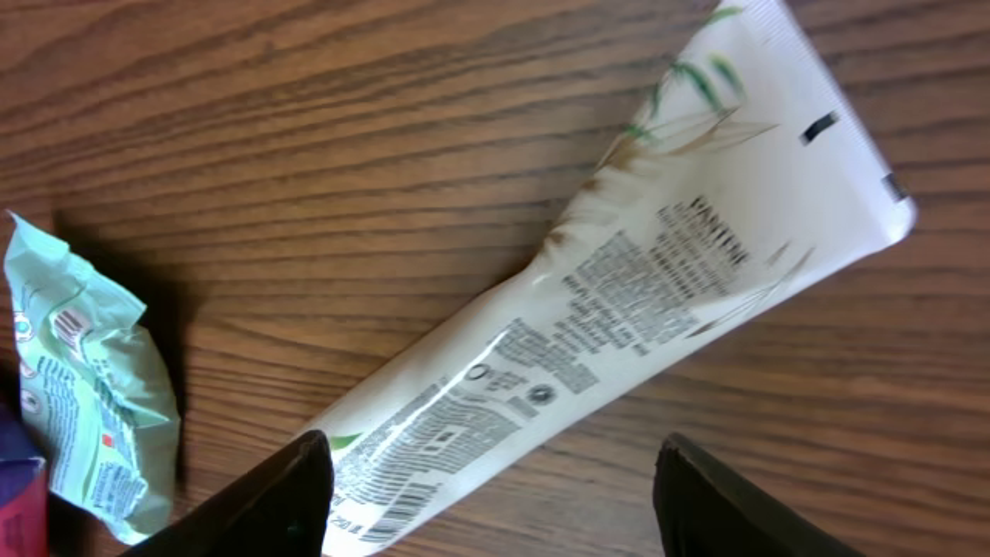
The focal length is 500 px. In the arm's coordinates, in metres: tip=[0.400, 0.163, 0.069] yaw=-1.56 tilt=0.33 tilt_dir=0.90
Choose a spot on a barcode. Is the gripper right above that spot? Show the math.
Barcode: pixel (73, 325)
Going straight down, the gripper lands at: (550, 333)
Error right in the image ≈ -0.166 m
Error up in the image ≈ -0.002 m
Image right, in the arm's axes = (cos(yaw), sin(yaw)) = (cos(-1.56), sin(-1.56)) = (0.011, -1.000)
Image up, in the arm's axes = (-sin(yaw), cos(yaw)) = (1.000, 0.011)
Move = error right * image right + error up * image up = -0.166 * (0.011, -1.000) + (-0.002) * (1.000, 0.011) = (-0.004, 0.166) m
New position = tip + move = (0.400, 0.163) + (-0.004, 0.166) = (0.396, 0.329) m
Length of the move = sqrt((-0.004)^2 + 0.166^2) = 0.166 m
Lined up (within 0.02 m)? 0.166 >= 0.02, so no
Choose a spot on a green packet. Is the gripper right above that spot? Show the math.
Green packet: pixel (98, 399)
Going straight down, the gripper lands at: (550, 333)
Error right in the image ≈ -0.179 m
Error up in the image ≈ -0.039 m
Image right, in the arm's axes = (cos(yaw), sin(yaw)) = (cos(-1.56), sin(-1.56)) = (0.011, -1.000)
Image up, in the arm's axes = (-sin(yaw), cos(yaw)) = (1.000, 0.011)
Move = error right * image right + error up * image up = -0.179 * (0.011, -1.000) + (-0.039) * (1.000, 0.011) = (-0.041, 0.179) m
New position = tip + move = (0.400, 0.163) + (-0.041, 0.179) = (0.359, 0.342) m
Length of the move = sqrt((-0.041)^2 + 0.179^2) = 0.184 m
Lined up (within 0.02 m)? 0.184 >= 0.02, so no
